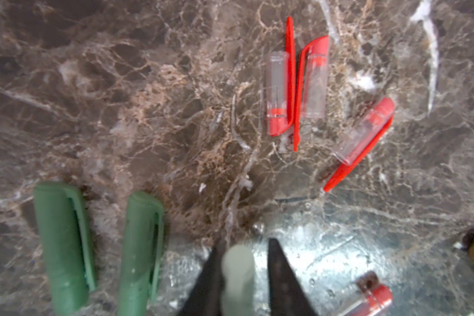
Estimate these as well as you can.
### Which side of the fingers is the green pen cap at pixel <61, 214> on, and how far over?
3.3 inches left

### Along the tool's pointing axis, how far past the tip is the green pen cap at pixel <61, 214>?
0.2 inches

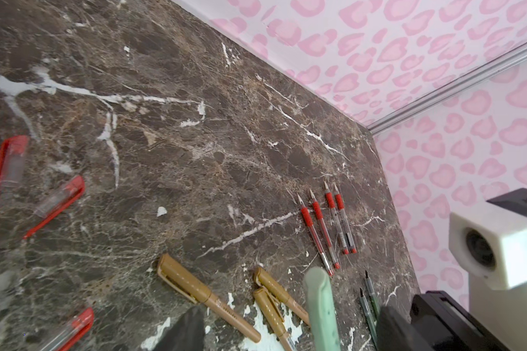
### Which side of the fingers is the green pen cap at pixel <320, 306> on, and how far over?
0.5 inches right

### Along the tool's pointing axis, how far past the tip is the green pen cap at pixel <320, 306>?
0.7 inches

